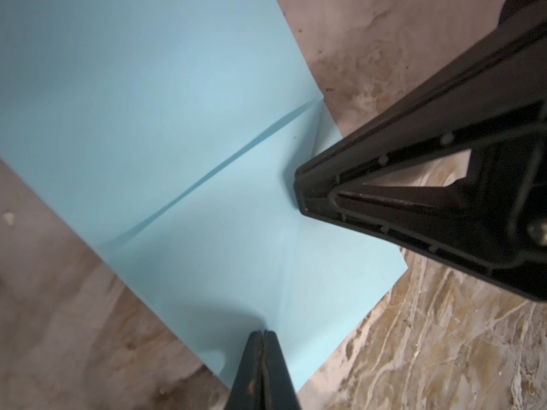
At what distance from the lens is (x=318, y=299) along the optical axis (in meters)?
0.103

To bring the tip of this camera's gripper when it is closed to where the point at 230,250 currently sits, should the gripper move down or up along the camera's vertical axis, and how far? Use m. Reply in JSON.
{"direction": "up", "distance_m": 0.039}

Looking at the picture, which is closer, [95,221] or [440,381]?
[95,221]

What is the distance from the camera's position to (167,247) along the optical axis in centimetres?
7.9

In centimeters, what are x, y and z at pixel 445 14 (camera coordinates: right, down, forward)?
(8.4, -8.7, 12.1)

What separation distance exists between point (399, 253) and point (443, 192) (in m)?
0.038

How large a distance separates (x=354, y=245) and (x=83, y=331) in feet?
0.358

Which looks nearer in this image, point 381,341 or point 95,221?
point 95,221

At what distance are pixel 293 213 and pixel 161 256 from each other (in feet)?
0.172

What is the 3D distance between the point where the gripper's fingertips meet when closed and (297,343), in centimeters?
1.8

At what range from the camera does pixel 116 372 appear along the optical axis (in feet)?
0.248

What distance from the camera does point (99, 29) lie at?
69 mm

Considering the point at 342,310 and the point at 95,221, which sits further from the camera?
the point at 342,310

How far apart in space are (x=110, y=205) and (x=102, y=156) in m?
0.014

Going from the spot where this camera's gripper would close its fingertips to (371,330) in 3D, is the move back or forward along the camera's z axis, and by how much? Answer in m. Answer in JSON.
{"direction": "forward", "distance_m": 0.026}

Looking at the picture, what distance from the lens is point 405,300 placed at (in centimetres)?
12.5

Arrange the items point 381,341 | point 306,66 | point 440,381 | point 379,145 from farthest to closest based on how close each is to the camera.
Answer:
point 440,381 → point 381,341 → point 306,66 → point 379,145

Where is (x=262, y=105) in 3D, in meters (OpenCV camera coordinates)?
(-0.005, -0.035, 0.089)

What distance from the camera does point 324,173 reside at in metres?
0.080

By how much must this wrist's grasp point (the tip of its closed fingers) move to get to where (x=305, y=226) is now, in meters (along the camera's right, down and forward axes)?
(0.018, -0.046, 0.007)

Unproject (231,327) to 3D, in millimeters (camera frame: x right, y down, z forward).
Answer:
(-17, 46, 89)

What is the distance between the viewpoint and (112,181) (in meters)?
0.072

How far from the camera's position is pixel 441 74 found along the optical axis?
7.2cm

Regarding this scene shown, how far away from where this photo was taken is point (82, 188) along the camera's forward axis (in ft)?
0.228

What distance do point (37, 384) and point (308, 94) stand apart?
13.3 cm

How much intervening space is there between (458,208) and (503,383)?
0.176 metres

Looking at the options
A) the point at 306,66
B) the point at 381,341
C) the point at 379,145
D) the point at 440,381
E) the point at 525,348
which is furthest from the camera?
the point at 525,348
